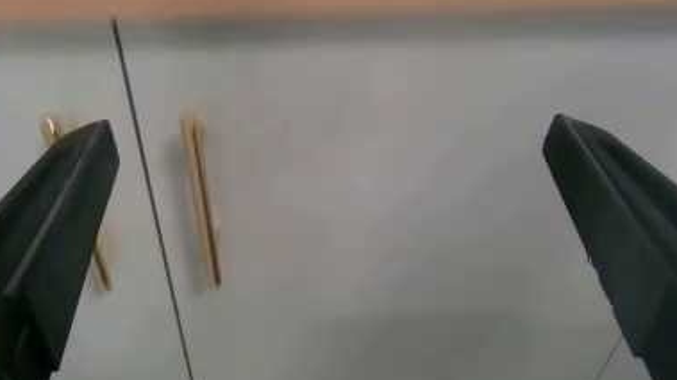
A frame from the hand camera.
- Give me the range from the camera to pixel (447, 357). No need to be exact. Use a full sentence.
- Relative to the camera, pixel (447, 357) sits at a depth of 0.57 metres.
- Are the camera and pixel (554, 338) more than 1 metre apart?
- No.
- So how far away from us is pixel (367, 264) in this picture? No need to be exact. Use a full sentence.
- The photo places pixel (367, 264) at a depth of 0.46 metres.
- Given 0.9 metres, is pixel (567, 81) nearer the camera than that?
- Yes.
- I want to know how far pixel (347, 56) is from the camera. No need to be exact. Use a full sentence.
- The depth of pixel (347, 56) is 0.33 metres.
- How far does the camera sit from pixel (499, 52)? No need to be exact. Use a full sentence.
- In this image, the depth of pixel (499, 52) is roughly 0.34 metres.
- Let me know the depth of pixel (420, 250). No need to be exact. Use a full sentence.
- Pixel (420, 250) is at a depth of 0.46 metres.
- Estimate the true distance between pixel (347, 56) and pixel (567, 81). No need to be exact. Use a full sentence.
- The vector from pixel (347, 56) to pixel (567, 81) has a length of 0.14 metres.
